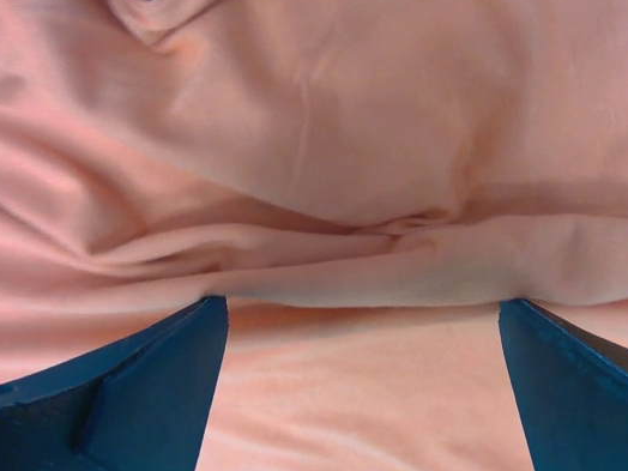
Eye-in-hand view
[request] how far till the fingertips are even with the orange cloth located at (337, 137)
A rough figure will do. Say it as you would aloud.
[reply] Three centimetres
